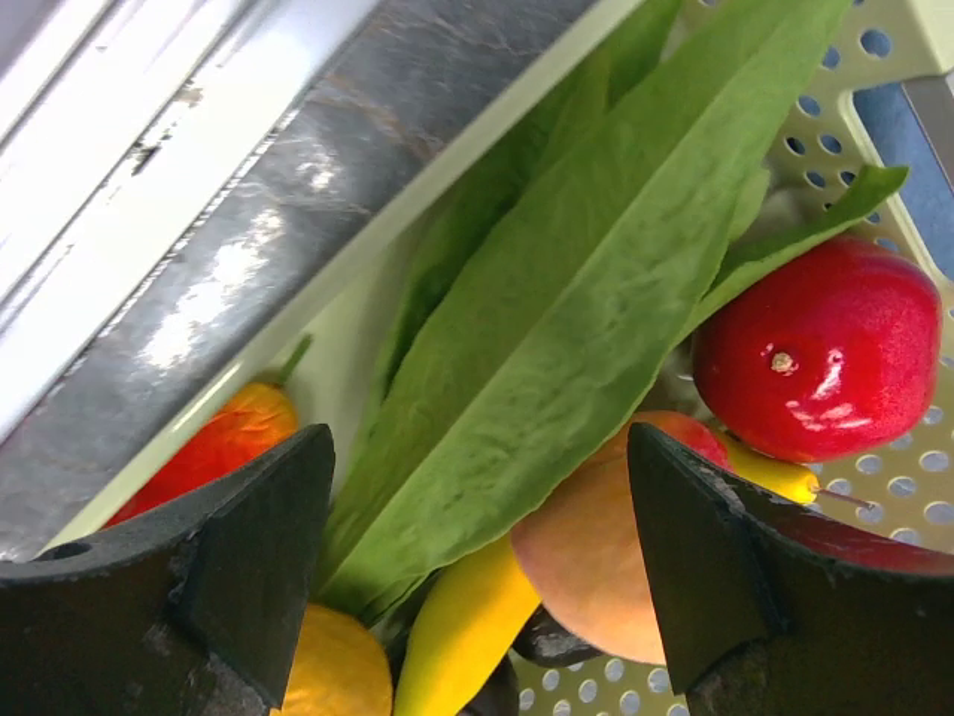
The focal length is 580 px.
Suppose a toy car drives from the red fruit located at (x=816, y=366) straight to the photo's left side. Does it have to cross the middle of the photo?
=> Yes
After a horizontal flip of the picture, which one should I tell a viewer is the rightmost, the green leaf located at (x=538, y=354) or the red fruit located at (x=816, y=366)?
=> The green leaf
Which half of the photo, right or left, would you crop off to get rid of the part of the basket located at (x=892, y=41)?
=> Right
